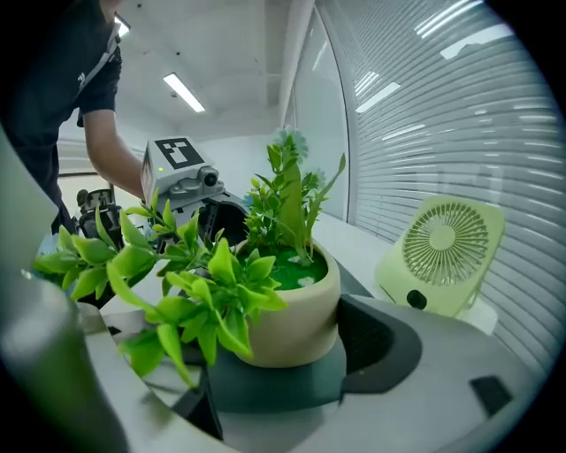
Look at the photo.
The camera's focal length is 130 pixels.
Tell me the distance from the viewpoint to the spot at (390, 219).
About 33.2 centimeters.
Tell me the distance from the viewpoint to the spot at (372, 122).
About 29.7 centimeters.
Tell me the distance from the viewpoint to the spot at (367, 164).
About 38.2 centimeters.
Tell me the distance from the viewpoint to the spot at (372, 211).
About 40.8 centimeters.
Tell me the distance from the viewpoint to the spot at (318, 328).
About 8.9 centimeters.
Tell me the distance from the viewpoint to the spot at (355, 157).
About 43.4 centimeters.
